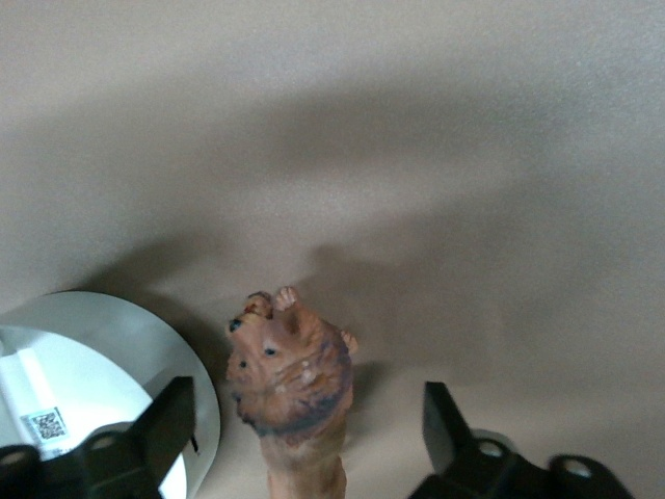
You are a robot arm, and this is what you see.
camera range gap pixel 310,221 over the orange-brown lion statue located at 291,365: 0.057 meters
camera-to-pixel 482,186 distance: 0.152 meters
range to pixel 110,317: 0.157 meters
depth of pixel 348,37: 0.144 meters
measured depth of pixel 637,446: 0.171 meters
